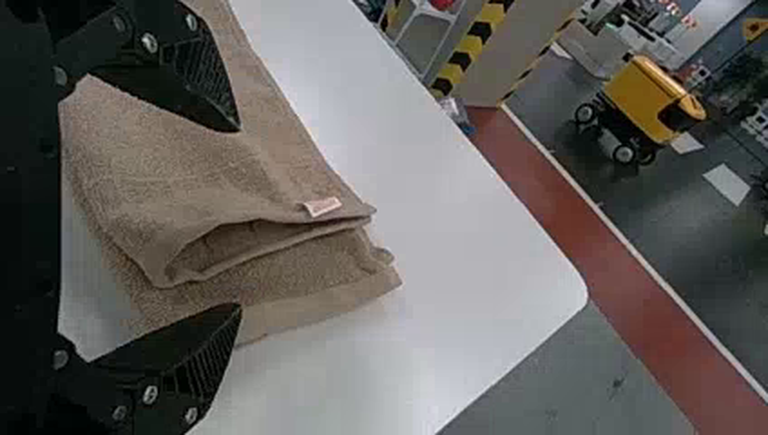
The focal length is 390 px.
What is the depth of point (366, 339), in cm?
26.5
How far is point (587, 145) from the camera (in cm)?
365.6
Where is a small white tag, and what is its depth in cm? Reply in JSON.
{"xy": [317, 207], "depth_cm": 25.6}
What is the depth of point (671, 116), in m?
3.308
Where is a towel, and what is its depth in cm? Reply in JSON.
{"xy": [192, 194], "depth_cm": 24.7}
